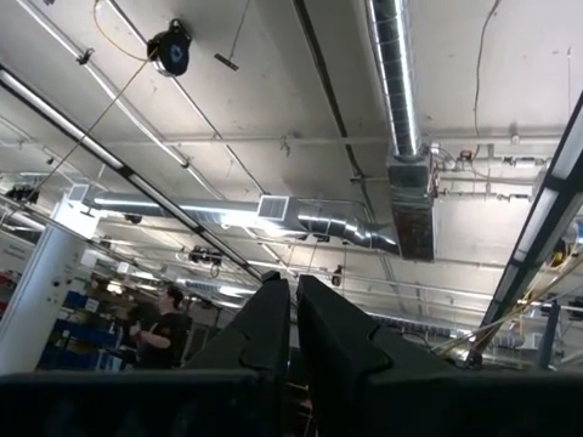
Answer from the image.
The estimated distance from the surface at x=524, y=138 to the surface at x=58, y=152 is 4.23 m.
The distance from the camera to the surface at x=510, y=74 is 2.30 m.
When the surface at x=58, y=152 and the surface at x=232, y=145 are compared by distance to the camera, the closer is the surface at x=232, y=145.
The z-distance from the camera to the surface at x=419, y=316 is 5.58 m.
